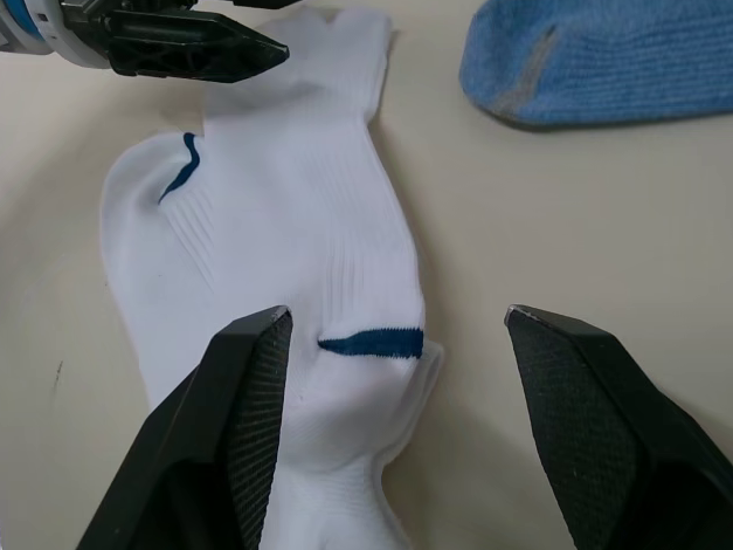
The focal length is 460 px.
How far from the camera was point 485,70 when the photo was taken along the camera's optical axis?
0.171 meters

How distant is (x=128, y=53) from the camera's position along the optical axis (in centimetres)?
20.6

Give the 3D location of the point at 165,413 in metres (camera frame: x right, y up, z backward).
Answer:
(-0.029, -0.020, -0.065)

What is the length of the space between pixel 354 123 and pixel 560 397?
0.482 feet

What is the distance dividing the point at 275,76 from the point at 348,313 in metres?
0.140

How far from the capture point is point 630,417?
6.1 centimetres

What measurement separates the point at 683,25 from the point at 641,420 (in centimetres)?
14.4

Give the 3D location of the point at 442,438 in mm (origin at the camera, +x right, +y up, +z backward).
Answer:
(21, -45, -127)

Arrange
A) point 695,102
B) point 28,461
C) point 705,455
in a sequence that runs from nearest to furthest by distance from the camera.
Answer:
point 705,455 → point 695,102 → point 28,461

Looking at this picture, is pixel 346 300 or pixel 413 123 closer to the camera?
pixel 346 300

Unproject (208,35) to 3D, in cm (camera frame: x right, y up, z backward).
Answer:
(-6.8, 10.2, -19.3)

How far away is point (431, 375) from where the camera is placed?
12.9cm

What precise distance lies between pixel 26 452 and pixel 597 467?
21.9cm

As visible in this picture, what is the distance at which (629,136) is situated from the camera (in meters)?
0.157

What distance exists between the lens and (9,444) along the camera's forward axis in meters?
0.194

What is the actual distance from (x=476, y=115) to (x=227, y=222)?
0.112m

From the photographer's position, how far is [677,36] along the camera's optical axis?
14.4 cm

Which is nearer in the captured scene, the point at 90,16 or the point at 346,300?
the point at 346,300

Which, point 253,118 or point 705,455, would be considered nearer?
point 705,455

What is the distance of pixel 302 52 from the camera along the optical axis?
230 millimetres

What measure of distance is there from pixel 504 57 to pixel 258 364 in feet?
0.515

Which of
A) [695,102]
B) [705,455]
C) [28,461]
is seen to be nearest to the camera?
[705,455]

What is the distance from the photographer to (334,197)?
18.3 centimetres
